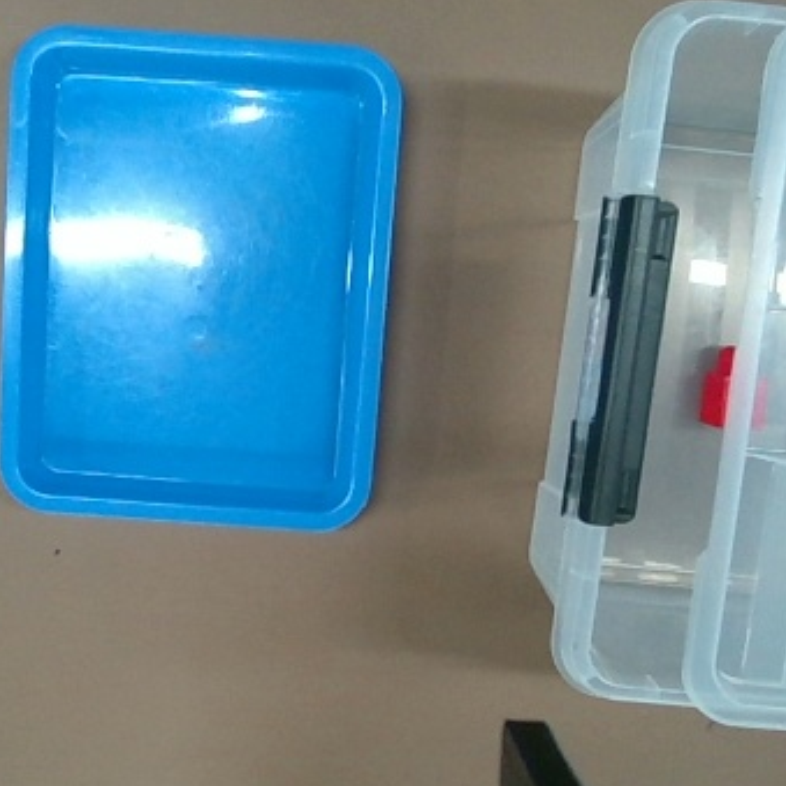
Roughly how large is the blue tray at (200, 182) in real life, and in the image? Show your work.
Physical size ≈ 32.9 cm
Opposite edges: (177, 518), (210, 37)
Size in the image = √((210 - 177)² + (518 - 37)²) = 482 px
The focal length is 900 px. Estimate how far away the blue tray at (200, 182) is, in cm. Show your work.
Depth = focal length × physical size / size in the image = 900 × 32.9 / 482 = 61.4 cm
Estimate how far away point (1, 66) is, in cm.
62.4
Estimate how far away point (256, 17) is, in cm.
62.1
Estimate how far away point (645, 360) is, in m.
0.485
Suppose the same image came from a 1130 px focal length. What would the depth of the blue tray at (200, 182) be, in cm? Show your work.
Depth = focal length × physical size / size in the image = 1130 × 32.9 / 482 = 77.1 cm
